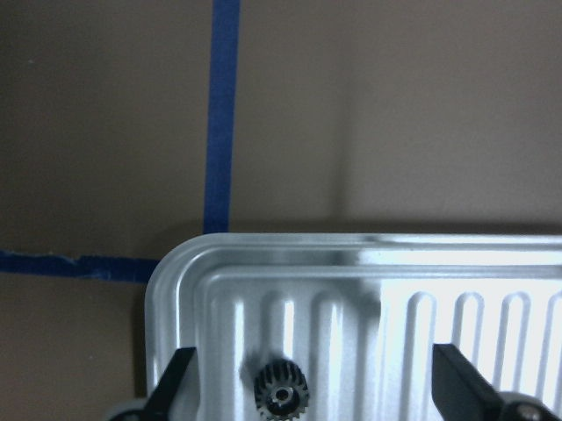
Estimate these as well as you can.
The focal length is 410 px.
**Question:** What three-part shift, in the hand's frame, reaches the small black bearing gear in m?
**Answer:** left: 0.013, down: 0.010, back: 0.003

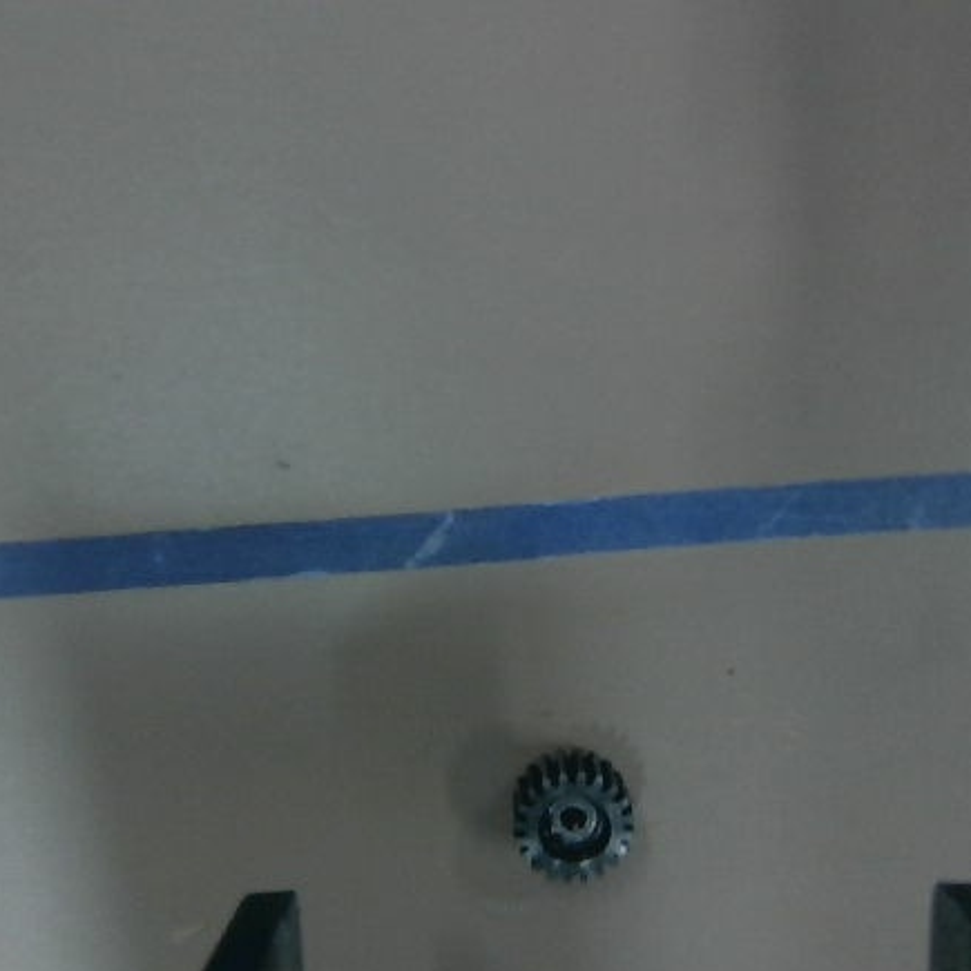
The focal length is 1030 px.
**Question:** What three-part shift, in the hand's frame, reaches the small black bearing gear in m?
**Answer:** left: 0.004, up: 0.001, forward: 0.032

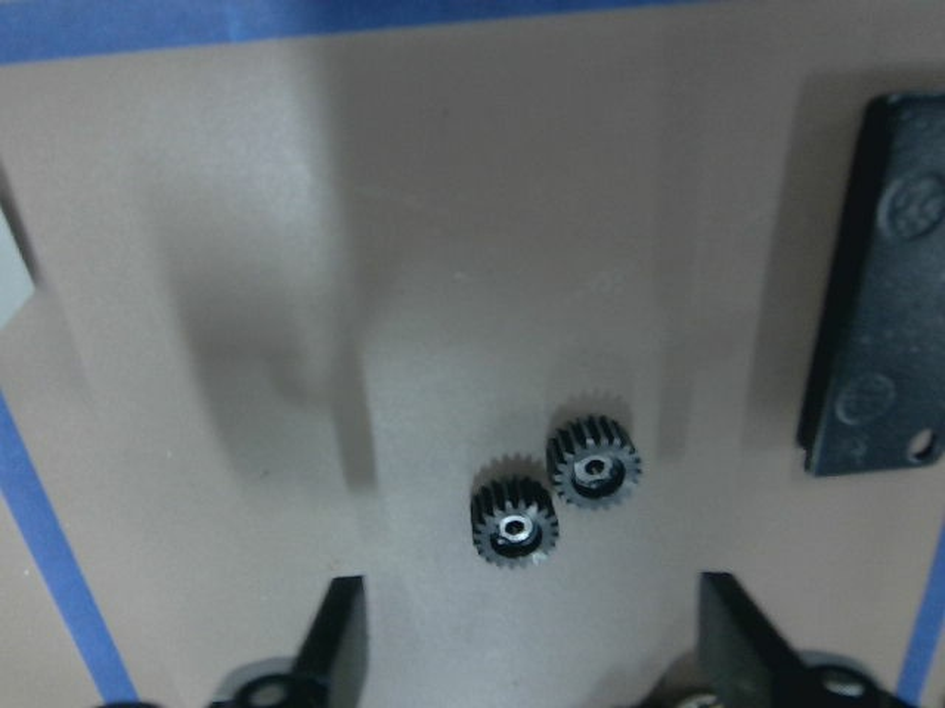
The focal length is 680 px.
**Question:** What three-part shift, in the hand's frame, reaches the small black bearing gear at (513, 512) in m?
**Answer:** left: 0.004, up: 0.018, forward: 0.009

